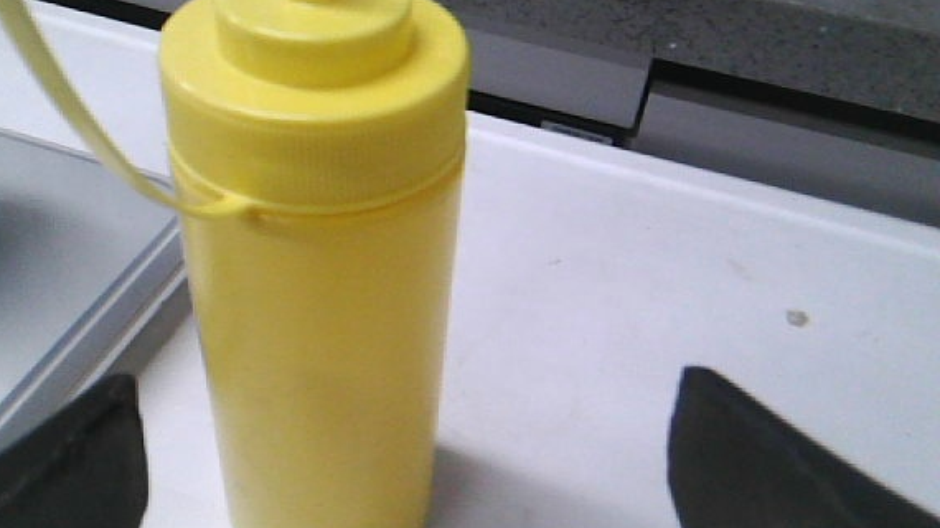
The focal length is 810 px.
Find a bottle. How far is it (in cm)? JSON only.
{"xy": [315, 76], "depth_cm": 14.1}
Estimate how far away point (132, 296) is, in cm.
28.2
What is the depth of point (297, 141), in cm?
13.7
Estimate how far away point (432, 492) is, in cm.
26.3
